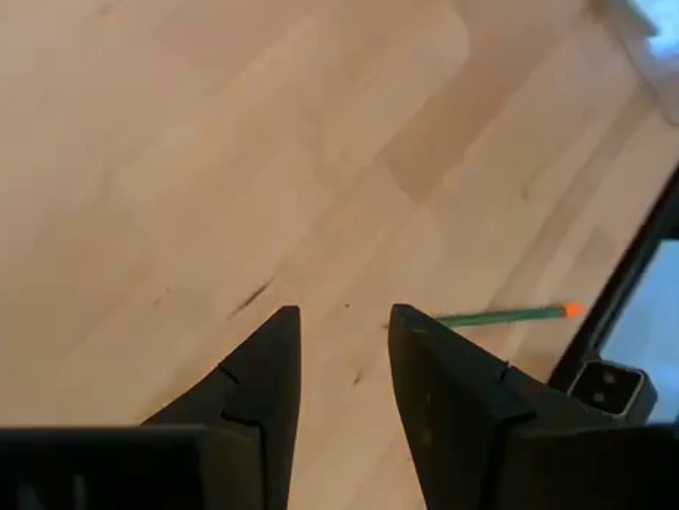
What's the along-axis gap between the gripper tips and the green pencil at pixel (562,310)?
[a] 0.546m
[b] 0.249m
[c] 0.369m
[b]
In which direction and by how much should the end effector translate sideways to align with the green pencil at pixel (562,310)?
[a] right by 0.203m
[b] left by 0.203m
[a]
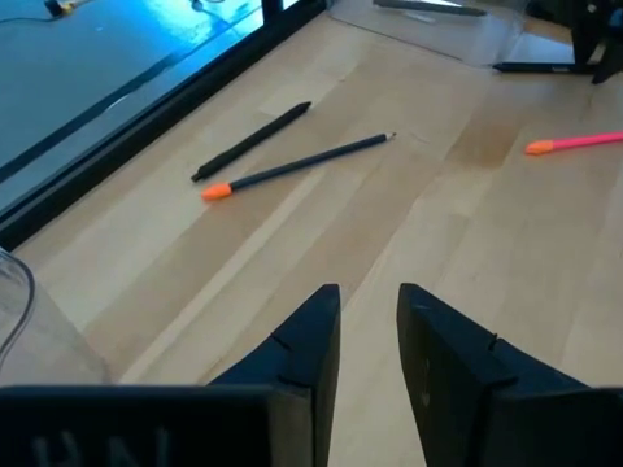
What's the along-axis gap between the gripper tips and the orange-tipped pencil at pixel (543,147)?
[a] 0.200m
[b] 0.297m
[b]
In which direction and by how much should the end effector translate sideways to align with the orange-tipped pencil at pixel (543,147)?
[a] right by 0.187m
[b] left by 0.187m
[a]
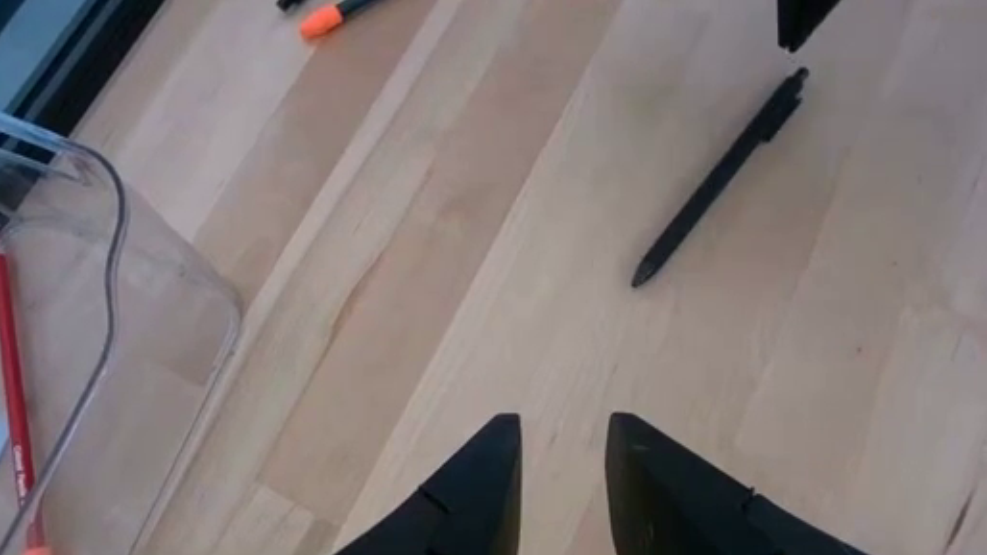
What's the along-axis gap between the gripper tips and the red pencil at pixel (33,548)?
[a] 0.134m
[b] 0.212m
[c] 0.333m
[a]
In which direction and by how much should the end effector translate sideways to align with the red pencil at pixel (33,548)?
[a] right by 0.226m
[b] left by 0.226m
[b]
